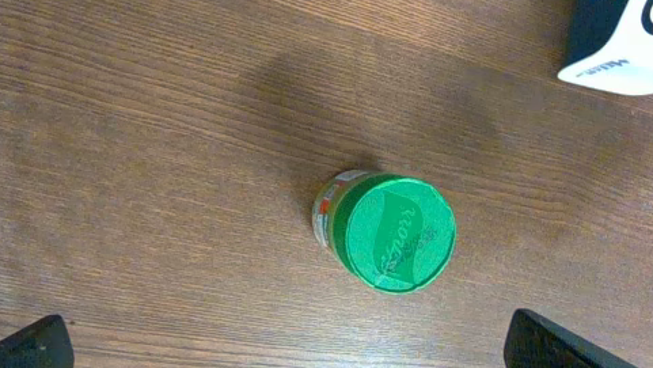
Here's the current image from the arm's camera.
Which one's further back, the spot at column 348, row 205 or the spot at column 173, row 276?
the spot at column 173, row 276
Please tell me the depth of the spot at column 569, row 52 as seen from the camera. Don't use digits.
three hundred forty-nine millimetres
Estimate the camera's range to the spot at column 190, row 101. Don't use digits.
two hundred ninety-four millimetres
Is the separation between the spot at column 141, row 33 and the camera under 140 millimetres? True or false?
false
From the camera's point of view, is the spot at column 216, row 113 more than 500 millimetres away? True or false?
false
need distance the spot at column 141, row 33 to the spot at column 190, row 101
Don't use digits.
fifty-four millimetres
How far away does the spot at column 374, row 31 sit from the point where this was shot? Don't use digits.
three hundred twenty-three millimetres
